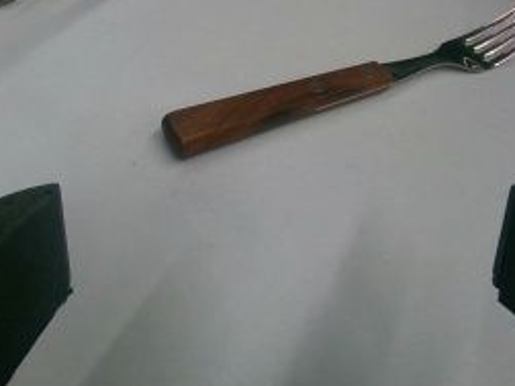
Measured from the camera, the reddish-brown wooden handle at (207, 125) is 0.15 m away.
